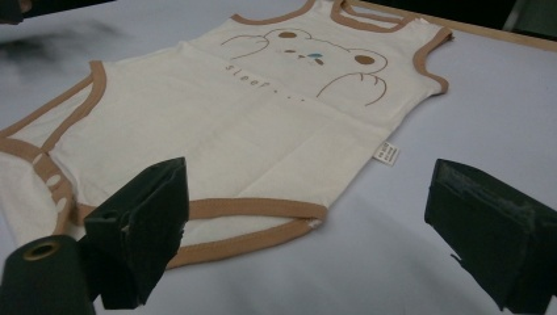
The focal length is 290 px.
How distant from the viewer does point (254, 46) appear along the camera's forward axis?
0.34 meters

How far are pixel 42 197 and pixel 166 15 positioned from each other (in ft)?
1.19

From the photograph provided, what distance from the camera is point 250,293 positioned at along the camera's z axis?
13.4cm

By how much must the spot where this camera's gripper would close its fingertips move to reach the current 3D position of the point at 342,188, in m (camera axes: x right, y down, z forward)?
(0.031, 0.013, 0.064)

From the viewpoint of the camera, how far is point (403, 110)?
23.4cm

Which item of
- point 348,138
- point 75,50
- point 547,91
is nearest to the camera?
point 348,138

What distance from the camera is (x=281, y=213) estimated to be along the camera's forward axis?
16.4 centimetres

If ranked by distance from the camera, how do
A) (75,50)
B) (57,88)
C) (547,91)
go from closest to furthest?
(547,91), (57,88), (75,50)

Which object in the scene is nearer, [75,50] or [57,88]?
[57,88]

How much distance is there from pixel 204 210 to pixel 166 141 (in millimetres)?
77

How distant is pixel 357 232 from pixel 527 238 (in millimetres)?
99

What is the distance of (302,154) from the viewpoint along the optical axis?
200mm

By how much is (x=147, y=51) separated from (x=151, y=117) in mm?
148

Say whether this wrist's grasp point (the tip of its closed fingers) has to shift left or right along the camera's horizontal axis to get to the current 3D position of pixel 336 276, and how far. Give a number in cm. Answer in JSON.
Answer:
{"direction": "right", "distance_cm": 2.0}

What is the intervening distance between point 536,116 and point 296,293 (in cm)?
23.7

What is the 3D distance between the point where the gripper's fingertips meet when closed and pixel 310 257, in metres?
0.06

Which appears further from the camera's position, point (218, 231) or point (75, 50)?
point (75, 50)

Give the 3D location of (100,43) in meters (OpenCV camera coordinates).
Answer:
(-0.228, -0.146, 0.364)

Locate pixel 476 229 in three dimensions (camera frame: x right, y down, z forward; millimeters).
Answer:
(51, 18, 73)

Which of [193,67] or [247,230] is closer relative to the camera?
[247,230]

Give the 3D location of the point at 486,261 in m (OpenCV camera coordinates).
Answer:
(0.051, 0.026, 0.069)

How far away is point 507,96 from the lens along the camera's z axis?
0.25 metres

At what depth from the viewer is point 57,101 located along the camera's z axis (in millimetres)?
262

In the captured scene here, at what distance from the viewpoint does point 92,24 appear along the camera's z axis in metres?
0.42

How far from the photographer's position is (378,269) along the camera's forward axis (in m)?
0.14

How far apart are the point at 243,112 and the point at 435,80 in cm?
18.1

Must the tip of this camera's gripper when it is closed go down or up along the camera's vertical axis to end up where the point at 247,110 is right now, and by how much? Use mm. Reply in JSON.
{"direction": "up", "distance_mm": 45}
